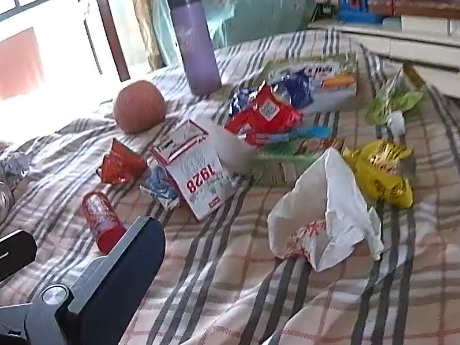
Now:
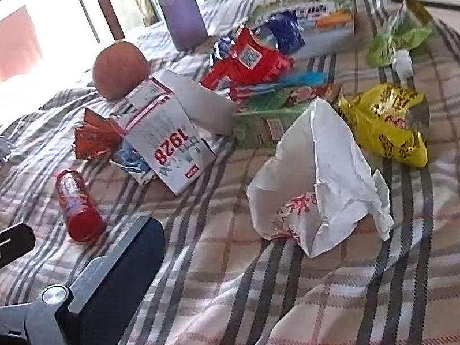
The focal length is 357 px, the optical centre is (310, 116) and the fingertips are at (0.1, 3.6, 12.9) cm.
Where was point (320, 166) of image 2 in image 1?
[330, 198]
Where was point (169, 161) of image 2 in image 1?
[197, 191]
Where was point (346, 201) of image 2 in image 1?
[348, 226]
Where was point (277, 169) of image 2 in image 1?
[293, 201]
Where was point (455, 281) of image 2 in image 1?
[431, 292]
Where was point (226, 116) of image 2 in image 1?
[246, 158]
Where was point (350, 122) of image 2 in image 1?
[353, 168]
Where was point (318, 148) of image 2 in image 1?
[330, 184]
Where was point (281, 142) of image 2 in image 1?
[299, 180]
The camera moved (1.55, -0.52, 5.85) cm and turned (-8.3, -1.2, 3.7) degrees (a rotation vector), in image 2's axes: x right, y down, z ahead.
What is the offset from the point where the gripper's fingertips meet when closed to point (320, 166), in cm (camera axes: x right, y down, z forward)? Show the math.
In image 1: (330, 198)
Lens distortion: too large to triangulate
Depth ≈ 17.5 cm
Right of the camera = (x - centre x) · depth / focal length = (320 - 310) · 17.5 / 357 = 0.5 cm
Down from the camera = (y - centre y) · depth / focal length = (166 - 116) · 17.5 / 357 = 2.5 cm
From the fingertips = (right, down, depth) - fingertips = (0.5, 2.5, 17.5) - (0.1, 3.6, 12.9) = (0.4, -1.1, 4.6) cm
Would closing now pinch that exact spot? no
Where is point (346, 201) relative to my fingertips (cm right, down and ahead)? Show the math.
In image 1: (348, 226)
Lens distortion: too large to triangulate
Depth ≈ 17.6 cm
Right of the camera = (x - centre x) · depth / focal length = (346 - 310) · 17.6 / 357 = 1.8 cm
Down from the camera = (y - centre y) · depth / focal length = (201 - 116) · 17.6 / 357 = 4.2 cm
From the fingertips = (right, down, depth) - fingertips = (1.8, 4.2, 17.6) - (0.1, 3.6, 12.9) = (1.7, 0.6, 4.7) cm
Would closing now pinch that exact spot? no
